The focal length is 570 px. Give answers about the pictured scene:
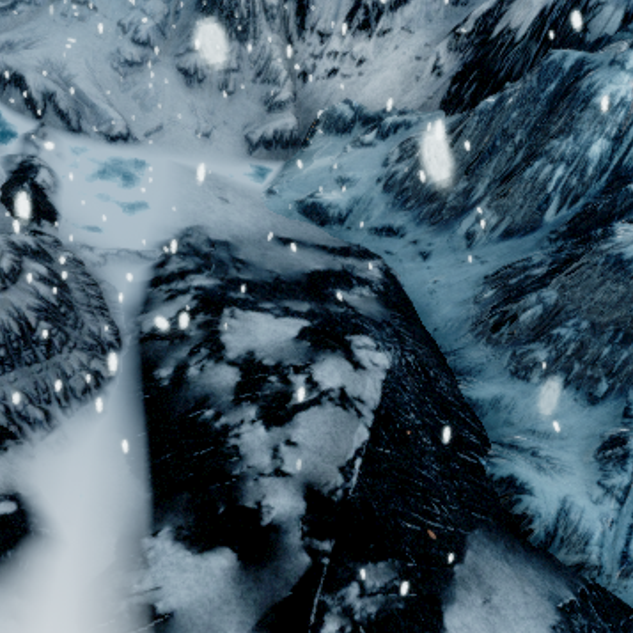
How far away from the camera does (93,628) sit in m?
4.75

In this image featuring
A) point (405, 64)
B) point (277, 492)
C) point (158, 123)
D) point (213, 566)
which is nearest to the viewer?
point (213, 566)

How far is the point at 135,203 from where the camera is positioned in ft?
32.6

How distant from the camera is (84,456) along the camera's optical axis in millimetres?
6066

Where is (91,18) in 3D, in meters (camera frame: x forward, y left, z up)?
(11.88, 4.29, 5.62)

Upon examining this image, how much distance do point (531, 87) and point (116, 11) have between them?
805 cm

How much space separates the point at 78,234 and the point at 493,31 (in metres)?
8.34

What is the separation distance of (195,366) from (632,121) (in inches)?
323

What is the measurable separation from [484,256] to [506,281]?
2.68ft

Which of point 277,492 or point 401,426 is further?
point 401,426

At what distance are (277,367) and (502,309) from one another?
157 inches

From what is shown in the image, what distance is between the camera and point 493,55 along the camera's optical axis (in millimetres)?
10915

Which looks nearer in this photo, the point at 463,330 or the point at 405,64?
the point at 463,330

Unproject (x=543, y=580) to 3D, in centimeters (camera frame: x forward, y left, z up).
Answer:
(591, -254, -296)

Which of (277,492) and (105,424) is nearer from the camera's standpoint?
(277,492)

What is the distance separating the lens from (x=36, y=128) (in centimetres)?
1039

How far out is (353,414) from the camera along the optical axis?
6.02 metres

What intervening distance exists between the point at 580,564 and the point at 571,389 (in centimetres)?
244

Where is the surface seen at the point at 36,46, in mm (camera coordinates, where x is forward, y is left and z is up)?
(11253, 5071, 4810)

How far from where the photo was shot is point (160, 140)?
37.4 ft

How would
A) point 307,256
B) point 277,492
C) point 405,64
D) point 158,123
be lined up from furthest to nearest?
point 405,64
point 158,123
point 307,256
point 277,492

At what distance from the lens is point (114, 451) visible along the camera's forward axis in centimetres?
613

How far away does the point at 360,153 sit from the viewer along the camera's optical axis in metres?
11.7
